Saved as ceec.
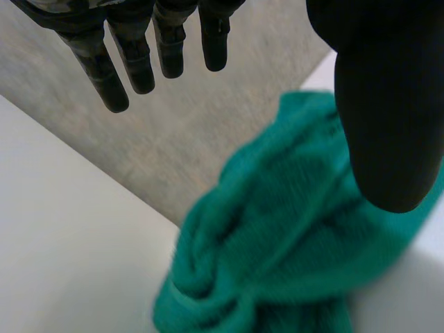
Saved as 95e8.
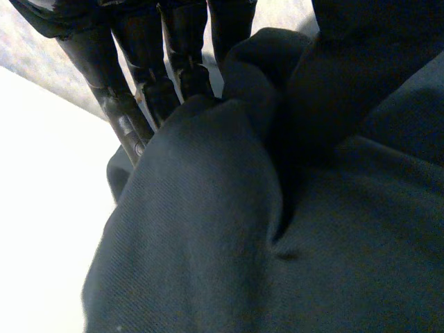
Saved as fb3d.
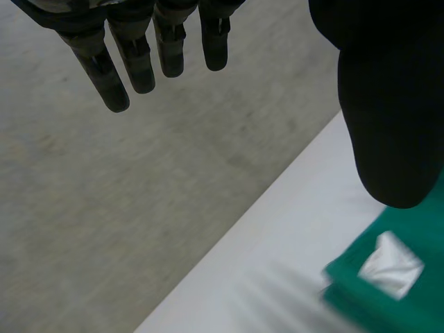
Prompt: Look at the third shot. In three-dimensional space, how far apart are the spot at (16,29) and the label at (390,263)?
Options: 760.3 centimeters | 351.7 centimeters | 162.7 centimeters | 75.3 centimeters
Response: 75.3 centimeters

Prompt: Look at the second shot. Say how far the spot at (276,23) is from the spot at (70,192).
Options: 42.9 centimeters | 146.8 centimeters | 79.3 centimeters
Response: 42.9 centimeters

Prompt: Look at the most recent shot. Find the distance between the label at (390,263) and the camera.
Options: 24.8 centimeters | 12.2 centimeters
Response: 24.8 centimeters

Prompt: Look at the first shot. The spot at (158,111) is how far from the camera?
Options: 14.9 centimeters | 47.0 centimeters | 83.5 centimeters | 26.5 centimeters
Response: 47.0 centimeters

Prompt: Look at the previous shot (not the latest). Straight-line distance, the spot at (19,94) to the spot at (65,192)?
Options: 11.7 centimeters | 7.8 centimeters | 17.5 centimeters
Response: 17.5 centimeters

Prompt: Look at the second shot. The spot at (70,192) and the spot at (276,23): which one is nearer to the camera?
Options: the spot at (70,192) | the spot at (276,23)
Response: the spot at (70,192)

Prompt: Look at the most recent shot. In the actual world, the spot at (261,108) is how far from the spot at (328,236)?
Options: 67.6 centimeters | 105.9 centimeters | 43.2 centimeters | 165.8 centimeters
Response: 43.2 centimeters

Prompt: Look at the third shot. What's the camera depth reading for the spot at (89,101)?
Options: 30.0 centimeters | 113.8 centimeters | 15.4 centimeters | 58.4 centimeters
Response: 58.4 centimeters

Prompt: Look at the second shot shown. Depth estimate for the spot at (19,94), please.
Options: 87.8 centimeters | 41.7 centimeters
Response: 41.7 centimeters

